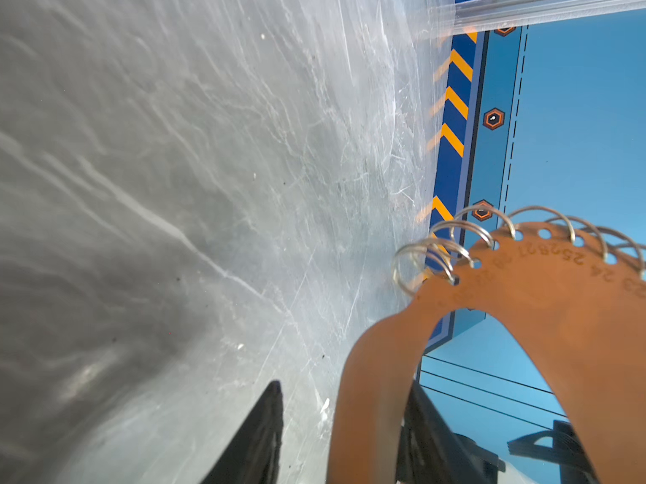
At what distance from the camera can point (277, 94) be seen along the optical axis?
0.128m

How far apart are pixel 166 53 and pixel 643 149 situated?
0.792 metres

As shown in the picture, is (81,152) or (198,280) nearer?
(81,152)

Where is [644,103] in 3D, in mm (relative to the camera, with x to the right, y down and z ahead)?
(623, -250, 496)

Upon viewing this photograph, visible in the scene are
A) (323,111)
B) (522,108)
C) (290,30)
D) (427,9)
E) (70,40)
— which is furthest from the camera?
(522,108)

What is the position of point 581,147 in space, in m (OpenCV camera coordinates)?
(0.534, -0.182, 0.541)

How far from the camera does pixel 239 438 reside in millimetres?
73

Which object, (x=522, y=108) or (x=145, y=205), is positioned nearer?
(x=145, y=205)

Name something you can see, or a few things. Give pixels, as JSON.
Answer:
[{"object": "keyring", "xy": [563, 336]}]

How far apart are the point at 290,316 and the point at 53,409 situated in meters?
0.099

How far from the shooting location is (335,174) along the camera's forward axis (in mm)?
186

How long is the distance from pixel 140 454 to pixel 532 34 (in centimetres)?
85.5

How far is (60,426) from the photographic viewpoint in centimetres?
7.7

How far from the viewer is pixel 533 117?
0.577m

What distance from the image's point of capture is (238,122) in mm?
111

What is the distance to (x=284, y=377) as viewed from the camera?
0.540 ft

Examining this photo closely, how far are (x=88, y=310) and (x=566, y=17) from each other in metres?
0.864

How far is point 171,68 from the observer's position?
86 mm
